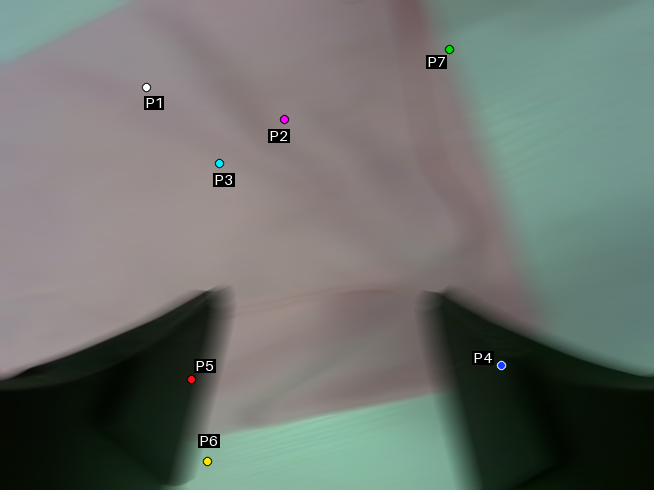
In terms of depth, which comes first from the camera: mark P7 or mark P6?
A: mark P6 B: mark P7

B

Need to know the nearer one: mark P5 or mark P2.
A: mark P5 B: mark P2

A

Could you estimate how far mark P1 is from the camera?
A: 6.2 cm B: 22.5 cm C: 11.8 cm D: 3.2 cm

B

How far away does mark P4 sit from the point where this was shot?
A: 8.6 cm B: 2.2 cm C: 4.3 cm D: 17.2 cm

A

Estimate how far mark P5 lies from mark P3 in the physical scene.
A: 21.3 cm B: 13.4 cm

B

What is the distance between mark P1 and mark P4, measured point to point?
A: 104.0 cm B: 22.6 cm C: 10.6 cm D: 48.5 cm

B

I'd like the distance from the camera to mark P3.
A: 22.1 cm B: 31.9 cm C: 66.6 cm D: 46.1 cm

A

